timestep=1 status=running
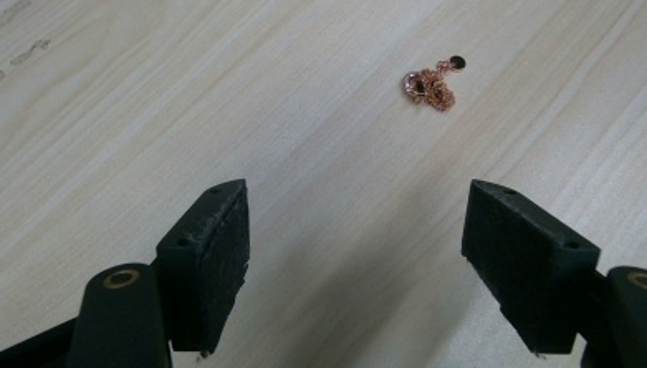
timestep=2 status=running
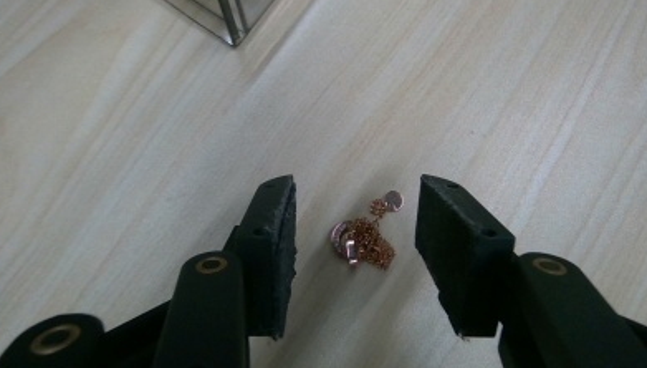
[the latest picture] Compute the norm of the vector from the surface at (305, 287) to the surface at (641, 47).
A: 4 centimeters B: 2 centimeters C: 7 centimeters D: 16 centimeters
D
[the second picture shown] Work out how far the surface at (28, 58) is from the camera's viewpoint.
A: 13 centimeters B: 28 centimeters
A
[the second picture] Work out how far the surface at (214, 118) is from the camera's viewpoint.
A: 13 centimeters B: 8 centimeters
A
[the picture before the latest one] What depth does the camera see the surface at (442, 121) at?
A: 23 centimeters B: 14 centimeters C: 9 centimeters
B
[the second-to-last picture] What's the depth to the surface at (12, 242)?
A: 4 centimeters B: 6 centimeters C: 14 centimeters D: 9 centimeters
C
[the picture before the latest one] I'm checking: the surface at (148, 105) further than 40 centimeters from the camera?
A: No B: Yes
A
